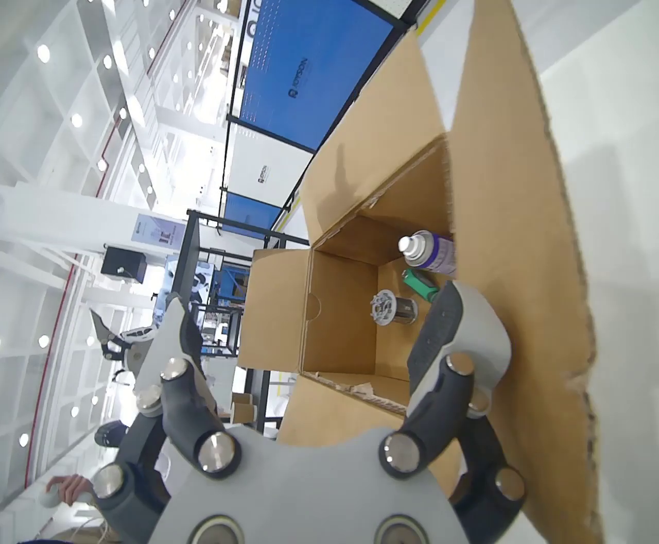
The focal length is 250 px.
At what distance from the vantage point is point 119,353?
14.31 inches

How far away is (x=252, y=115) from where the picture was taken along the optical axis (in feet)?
7.271

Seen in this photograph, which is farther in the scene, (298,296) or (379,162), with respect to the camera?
(298,296)

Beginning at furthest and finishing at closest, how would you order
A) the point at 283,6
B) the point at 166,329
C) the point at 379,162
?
the point at 283,6 → the point at 379,162 → the point at 166,329

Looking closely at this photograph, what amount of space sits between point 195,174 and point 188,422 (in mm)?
5925

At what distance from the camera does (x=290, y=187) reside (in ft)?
9.801

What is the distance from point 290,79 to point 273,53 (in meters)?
0.219

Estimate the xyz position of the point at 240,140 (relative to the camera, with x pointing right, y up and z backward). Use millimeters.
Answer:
(-858, 1312, -2427)

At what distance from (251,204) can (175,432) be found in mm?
3463

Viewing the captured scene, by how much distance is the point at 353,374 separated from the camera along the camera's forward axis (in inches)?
16.65

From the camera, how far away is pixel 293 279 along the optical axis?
0.455m

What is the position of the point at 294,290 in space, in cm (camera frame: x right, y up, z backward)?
(-5.7, -3.5, -44.9)

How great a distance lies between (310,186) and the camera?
0.436 metres

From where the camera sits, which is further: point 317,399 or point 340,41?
point 340,41

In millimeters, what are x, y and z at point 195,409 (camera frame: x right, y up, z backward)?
(-35, -37, -66)

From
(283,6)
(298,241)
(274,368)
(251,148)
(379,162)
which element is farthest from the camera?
(251,148)

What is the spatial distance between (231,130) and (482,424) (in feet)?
9.286

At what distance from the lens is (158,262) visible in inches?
145.69

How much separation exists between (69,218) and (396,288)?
174.86 inches

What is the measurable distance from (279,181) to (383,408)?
300.7 centimetres

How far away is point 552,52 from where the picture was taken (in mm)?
812

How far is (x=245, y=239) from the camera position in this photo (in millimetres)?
3906

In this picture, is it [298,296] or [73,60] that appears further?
[73,60]
